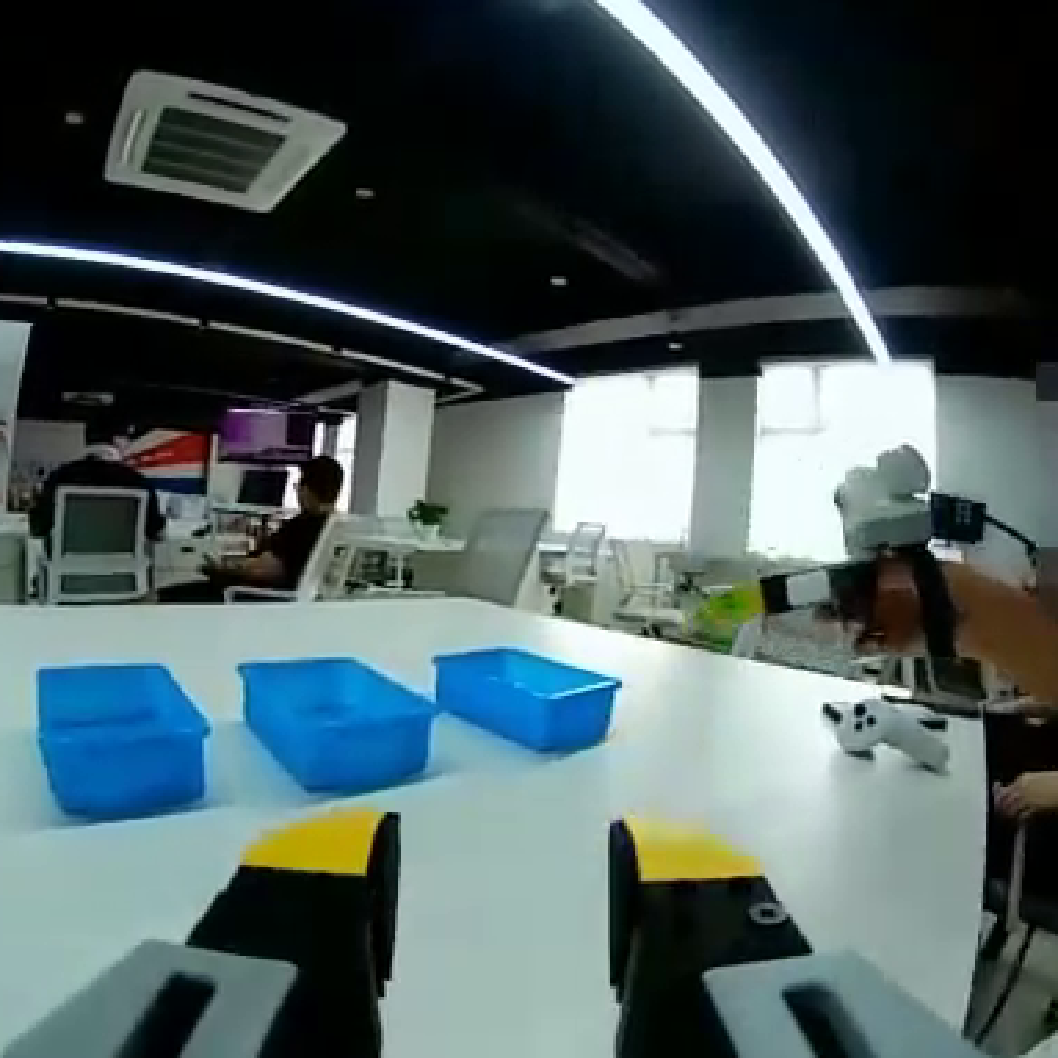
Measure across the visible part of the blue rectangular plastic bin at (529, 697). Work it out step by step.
Actual size ≈ 18.4 cm
Opposite edges: (436, 672), (608, 724)
Size in the image = √((608 − 436)² + (724 − 672)²) = 180 px
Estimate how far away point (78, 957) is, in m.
0.17
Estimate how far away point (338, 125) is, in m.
1.77
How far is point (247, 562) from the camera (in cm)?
228.6
